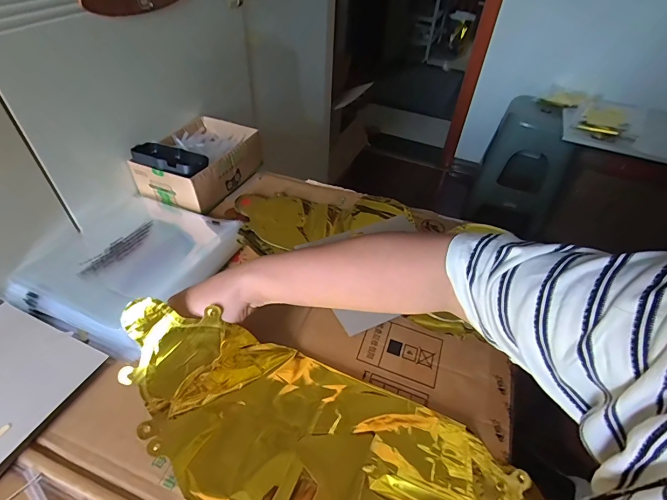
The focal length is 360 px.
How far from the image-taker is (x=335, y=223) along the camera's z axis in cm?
60.1

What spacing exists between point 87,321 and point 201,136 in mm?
398

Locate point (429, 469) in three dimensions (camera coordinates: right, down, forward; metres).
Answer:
(0.089, 0.202, 0.335)

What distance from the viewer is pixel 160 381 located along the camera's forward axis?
1.106 ft

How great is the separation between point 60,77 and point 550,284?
0.768 m

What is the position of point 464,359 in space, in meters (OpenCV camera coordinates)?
(0.155, 0.129, 0.430)

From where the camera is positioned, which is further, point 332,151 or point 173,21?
point 332,151

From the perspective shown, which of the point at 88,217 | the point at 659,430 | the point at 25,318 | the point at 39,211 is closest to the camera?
the point at 659,430

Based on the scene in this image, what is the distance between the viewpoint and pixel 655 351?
8.22 inches

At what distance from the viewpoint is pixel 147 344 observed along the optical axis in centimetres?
33.3

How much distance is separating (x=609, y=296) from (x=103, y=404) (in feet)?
1.464

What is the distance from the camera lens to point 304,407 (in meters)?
0.371

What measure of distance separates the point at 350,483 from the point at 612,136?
2.014 meters

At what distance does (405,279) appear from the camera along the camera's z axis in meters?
0.327

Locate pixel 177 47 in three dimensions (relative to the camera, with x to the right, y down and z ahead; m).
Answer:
(-0.293, -0.380, 0.684)

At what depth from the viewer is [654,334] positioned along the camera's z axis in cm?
21.0

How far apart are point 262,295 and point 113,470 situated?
0.201 meters

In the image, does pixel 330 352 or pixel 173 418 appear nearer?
pixel 173 418

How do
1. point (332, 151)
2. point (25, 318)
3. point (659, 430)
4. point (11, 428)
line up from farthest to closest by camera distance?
point (332, 151), point (25, 318), point (11, 428), point (659, 430)

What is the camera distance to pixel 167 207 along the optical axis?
0.591 m

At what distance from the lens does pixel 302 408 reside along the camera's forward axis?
0.370m

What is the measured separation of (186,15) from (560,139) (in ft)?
5.720
